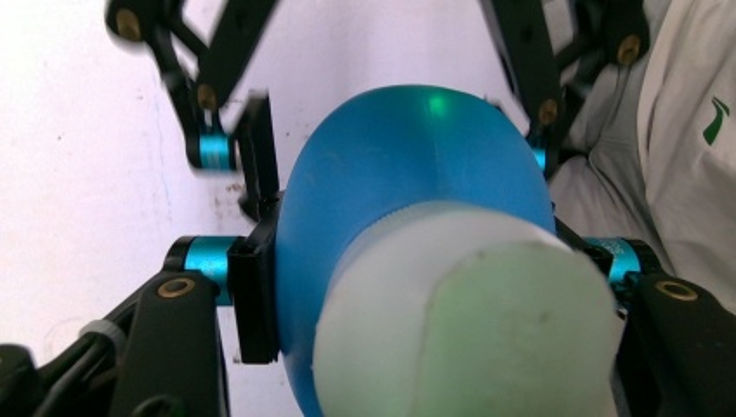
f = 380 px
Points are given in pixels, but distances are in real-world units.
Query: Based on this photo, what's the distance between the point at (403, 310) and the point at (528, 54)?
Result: around 8.5 cm
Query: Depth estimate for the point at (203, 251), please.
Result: around 8.7 cm
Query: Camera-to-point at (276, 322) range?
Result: around 8.8 cm
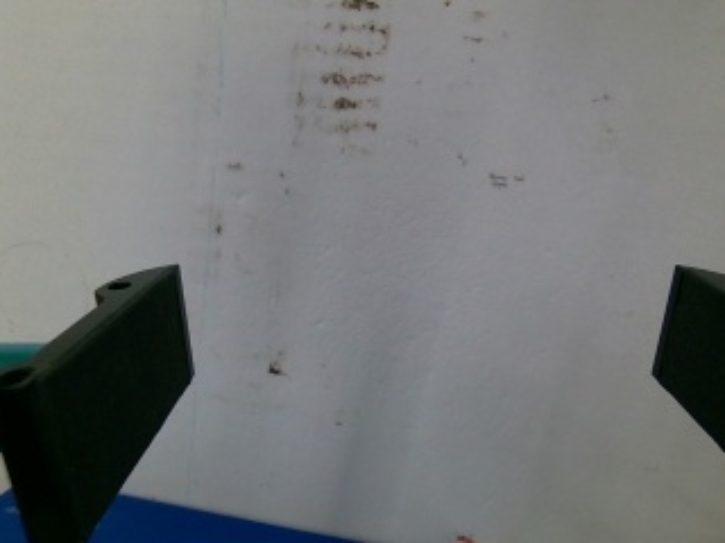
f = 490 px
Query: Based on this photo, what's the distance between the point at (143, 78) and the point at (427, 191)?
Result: around 14.6 cm
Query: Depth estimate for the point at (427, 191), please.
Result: around 23.4 cm
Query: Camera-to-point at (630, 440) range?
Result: around 24.2 cm
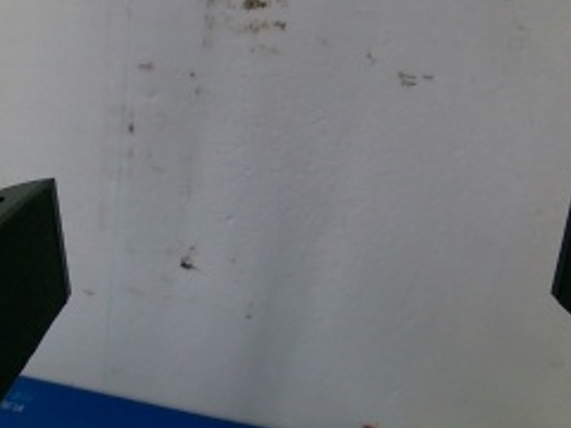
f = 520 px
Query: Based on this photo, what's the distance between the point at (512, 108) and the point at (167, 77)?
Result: around 16.6 cm
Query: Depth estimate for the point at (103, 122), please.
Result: around 25.7 cm
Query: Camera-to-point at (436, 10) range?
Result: around 23.5 cm
